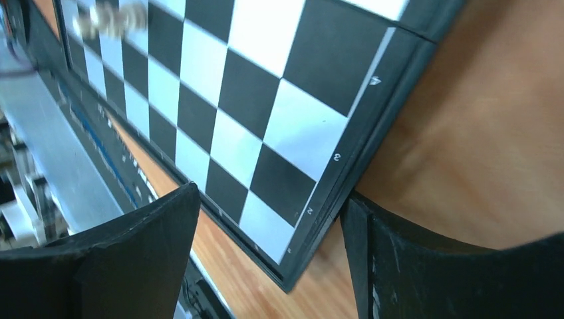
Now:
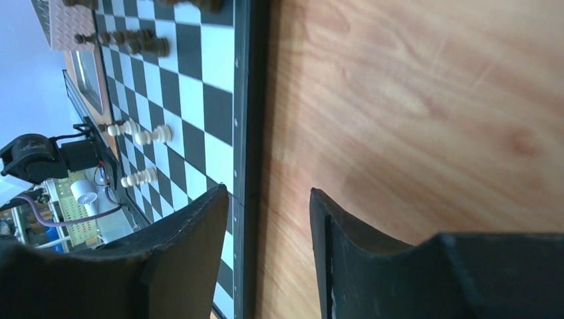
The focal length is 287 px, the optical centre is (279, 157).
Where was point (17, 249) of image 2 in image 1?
on the gripper
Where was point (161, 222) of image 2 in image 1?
on the gripper
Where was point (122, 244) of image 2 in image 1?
on the gripper
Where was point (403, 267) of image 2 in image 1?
on the gripper
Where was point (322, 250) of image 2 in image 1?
on the gripper
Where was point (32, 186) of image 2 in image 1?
out of view
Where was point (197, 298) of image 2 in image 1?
on the gripper
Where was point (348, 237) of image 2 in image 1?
on the gripper
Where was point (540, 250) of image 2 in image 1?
on the gripper
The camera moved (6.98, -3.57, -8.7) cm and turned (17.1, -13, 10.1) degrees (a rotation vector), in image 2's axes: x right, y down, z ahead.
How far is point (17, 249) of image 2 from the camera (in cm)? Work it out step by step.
Same point in image 1: it moves with the camera, so can't triangulate
Depth by eye ≈ 3.5 cm
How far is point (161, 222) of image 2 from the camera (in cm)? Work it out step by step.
Same point in image 1: it moves with the camera, so can't triangulate
Depth by eye ≈ 9.5 cm
